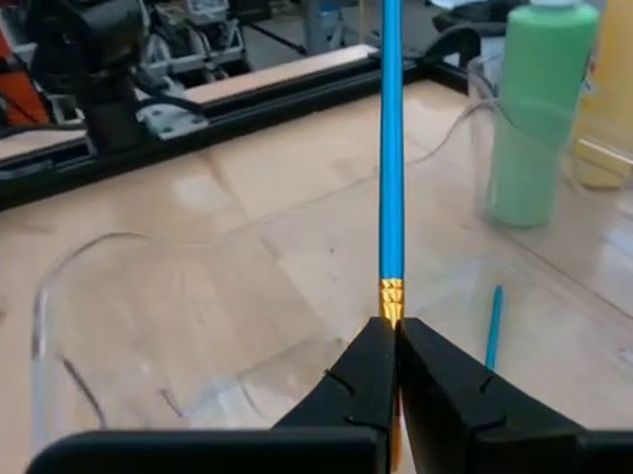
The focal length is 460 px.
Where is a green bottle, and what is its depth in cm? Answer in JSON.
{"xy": [552, 26], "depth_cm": 24.7}
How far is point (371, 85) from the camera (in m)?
0.544
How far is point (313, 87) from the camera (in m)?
0.553
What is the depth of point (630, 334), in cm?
25.7
